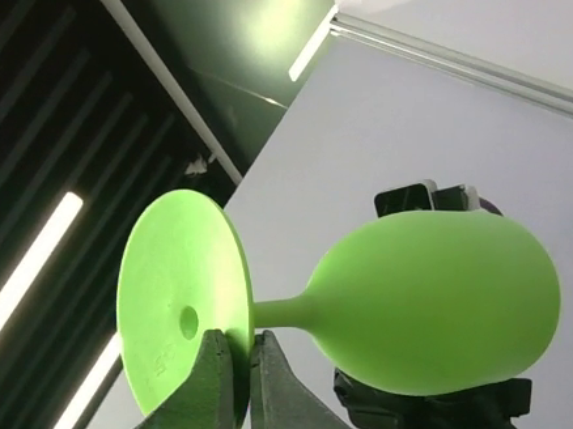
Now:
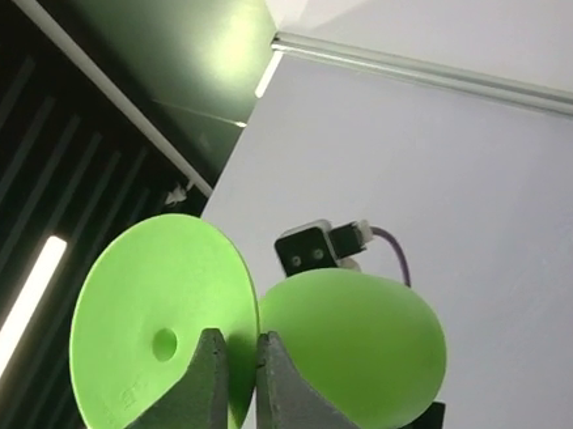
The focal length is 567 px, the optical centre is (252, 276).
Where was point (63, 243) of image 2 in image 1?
[79, 201]
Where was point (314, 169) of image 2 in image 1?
[357, 157]
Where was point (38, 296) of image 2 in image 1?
[49, 250]
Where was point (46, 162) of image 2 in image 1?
[73, 117]
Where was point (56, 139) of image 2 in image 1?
[86, 94]
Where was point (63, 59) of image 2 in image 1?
[103, 13]
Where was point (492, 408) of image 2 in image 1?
hidden
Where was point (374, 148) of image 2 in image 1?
[422, 143]
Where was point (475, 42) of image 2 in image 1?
[543, 47]
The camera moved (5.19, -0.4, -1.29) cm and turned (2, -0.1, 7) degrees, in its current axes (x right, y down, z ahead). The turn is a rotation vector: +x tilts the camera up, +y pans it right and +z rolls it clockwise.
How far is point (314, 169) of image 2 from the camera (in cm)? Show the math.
In image 1: (357, 157)
Lens distortion: small
Corrected for the turn = (357, 157) rotated by (-2, 0.1, -7) degrees = (343, 166)
Disparity in x = 343 - 314 = 29 px
Pixels from centre = 343 - 252 = 91 px
Depth = (focal length * move right - pixels from centre * move ahead) / disparity = (567 * 5.19 - 91 * (-1.29)) / 29 = (2942.73 - (-117.39)) / 29 = 3060.12 / 29 = 105.5 cm
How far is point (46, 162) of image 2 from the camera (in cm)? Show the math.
In image 1: (73, 117)
Lens distortion: small
Corrected for the turn = (73, 117) rotated by (-2, 0.1, -7) degrees = (59, 161)
Disparity in x = 59 - 46 = 13 px
Pixels from centre = 59 - 252 = -193 px
Depth = (focal length * move right - pixels from centre * move ahead) / disparity = (567 * 5.19 - (-193) * (-1.29)) / 13 = (2942.73 - 248.97) / 13 = 2693.76 / 13 = 207.2 cm
